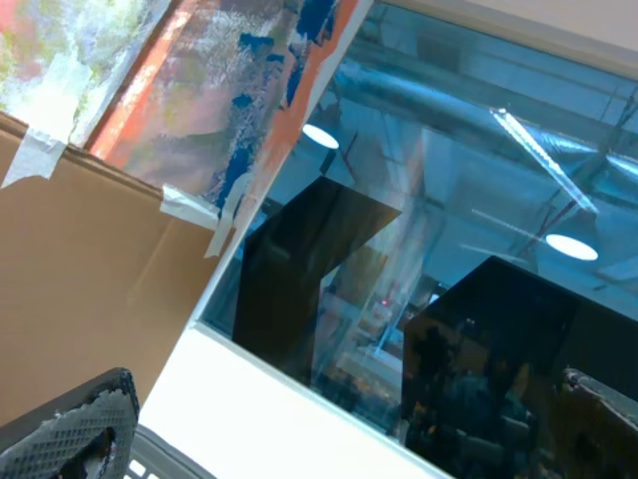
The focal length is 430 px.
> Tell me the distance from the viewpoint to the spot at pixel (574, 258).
845mm
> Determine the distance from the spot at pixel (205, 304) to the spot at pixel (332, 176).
409mm
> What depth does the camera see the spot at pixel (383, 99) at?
998mm
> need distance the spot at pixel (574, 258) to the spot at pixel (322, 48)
696mm
